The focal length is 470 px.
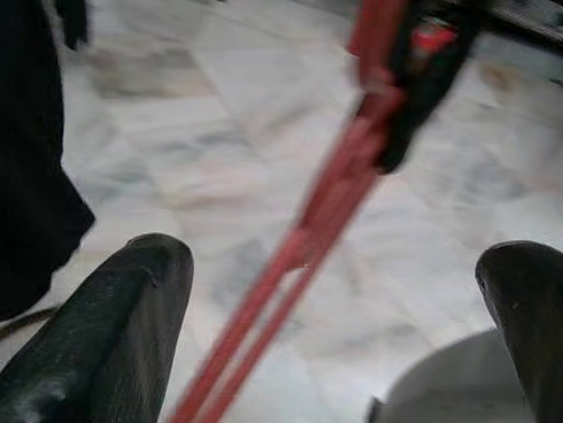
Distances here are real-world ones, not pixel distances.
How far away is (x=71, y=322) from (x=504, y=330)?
80 mm

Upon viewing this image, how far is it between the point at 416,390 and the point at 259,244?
666mm

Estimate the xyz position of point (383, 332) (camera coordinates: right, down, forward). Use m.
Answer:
(0.212, 0.253, 0.952)

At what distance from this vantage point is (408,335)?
95.3 cm

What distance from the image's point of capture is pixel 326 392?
0.87 m

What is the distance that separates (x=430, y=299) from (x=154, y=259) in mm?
1010

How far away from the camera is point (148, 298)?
0.244ft

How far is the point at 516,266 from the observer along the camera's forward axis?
87 millimetres

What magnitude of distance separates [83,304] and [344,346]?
0.91m

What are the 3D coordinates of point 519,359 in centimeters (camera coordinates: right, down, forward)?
(4.5, 2.8, 8.4)

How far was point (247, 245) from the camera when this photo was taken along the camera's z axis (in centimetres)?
105.5

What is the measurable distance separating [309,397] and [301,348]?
0.313 feet

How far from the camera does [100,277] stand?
0.244 feet

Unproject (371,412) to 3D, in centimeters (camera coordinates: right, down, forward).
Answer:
(10.9, 24.2, 54.6)

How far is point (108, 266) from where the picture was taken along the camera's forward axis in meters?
0.08

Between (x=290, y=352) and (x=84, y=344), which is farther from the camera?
(x=290, y=352)

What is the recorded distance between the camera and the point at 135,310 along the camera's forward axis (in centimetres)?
6.9

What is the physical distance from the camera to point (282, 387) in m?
0.87

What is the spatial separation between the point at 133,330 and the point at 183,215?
104.0 cm
